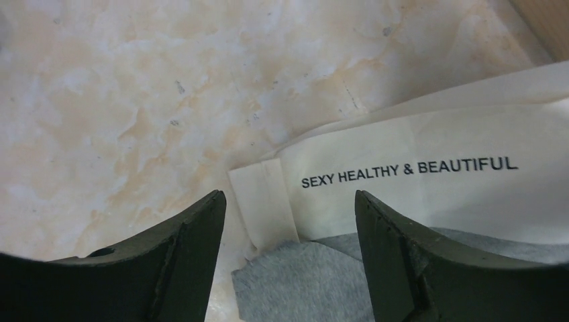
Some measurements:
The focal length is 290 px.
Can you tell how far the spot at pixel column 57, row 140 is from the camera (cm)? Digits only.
20.4
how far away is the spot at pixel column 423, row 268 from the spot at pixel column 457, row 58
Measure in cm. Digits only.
19.2
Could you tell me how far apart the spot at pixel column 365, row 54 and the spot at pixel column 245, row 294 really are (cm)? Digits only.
18.6
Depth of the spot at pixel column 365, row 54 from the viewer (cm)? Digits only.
20.8
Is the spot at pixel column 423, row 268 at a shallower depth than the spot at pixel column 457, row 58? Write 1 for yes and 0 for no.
1
